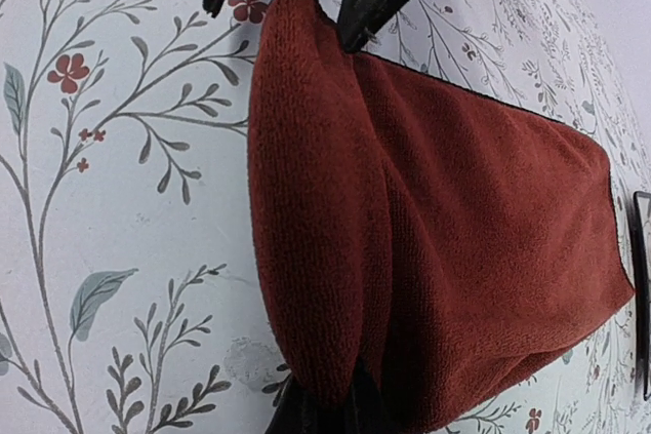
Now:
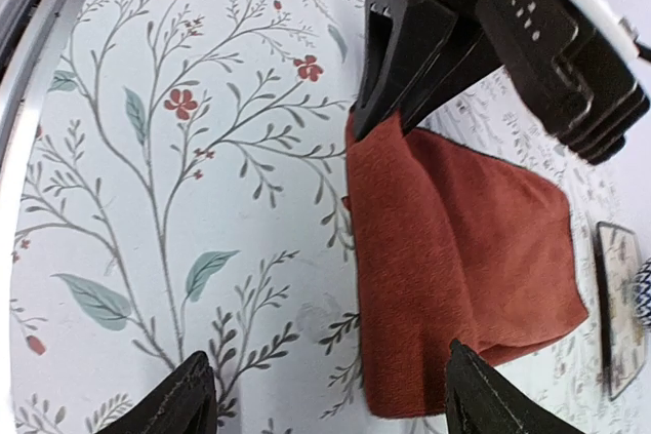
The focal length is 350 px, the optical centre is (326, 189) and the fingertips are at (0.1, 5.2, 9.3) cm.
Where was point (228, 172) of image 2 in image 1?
[123, 158]
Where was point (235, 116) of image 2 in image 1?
[138, 79]
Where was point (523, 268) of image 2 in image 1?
[567, 246]
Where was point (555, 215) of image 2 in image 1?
[596, 178]
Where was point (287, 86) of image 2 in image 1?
[216, 32]
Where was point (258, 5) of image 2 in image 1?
out of view
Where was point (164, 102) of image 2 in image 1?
[48, 73]
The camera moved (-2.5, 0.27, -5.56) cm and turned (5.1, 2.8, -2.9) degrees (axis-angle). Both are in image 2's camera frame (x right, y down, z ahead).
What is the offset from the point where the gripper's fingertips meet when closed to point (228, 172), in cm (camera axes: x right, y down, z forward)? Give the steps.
In image 1: (123, 158)
Lens distortion: too large to triangulate
Estimated depth ~ 15.0 cm
Right of the camera = (x - centre x) * depth / focal length = (228 - 326) * 15.0 / 350 = -4.2 cm
Down from the camera = (y - centre y) * depth / focal length = (172 - 189) * 15.0 / 350 = -0.7 cm
Offset = (right, down, depth) - fingertips = (-4.2, -0.7, 15.0) - (0.1, 5.2, 9.3) = (-4.3, -5.9, 5.7) cm
Between the fingers? no
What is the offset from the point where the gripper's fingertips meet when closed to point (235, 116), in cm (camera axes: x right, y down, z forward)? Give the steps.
In image 1: (138, 79)
Lens distortion: too large to triangulate
Estimated depth ~ 16.0 cm
Right of the camera ~ -4.3 cm
Down from the camera ~ -3.5 cm
Offset = (right, down, depth) - fingertips = (-4.3, -3.5, 16.0) - (0.1, 5.2, 9.3) = (-4.4, -8.7, 6.7) cm
Between the fingers? no
